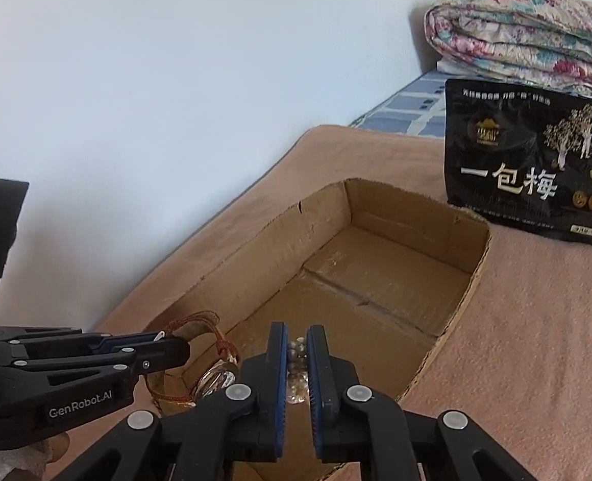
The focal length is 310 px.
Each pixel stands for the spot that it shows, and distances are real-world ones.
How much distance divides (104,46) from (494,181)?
1.512 feet

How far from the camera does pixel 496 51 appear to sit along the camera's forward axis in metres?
0.69

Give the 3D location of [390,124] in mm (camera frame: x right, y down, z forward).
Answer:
(194, -238, 597)

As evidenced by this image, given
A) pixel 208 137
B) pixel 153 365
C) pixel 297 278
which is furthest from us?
pixel 208 137

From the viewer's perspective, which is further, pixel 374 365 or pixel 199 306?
pixel 199 306

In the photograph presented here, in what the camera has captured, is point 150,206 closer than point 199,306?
No

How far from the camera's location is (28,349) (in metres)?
0.12

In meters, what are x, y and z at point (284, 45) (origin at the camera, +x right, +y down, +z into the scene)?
(-0.019, -0.339, 0.471)

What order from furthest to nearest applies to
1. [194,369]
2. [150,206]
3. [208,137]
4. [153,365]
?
1. [208,137]
2. [150,206]
3. [194,369]
4. [153,365]

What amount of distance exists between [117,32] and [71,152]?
15.5 cm

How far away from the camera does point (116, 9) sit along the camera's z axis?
25.4 cm

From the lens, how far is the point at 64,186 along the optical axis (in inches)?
11.21

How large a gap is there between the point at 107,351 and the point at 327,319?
0.17m

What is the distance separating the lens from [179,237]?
0.43 m

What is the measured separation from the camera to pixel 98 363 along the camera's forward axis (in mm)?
119

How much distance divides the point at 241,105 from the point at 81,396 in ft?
1.47

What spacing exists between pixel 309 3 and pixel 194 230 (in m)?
0.48

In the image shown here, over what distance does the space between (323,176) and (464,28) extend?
0.79 metres

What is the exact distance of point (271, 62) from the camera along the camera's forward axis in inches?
18.24

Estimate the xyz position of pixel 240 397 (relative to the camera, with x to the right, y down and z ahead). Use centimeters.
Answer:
(-1.4, 4.0, 7.3)

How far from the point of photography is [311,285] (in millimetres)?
295

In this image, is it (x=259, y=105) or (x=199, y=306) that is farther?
(x=259, y=105)

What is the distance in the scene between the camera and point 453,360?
205 millimetres
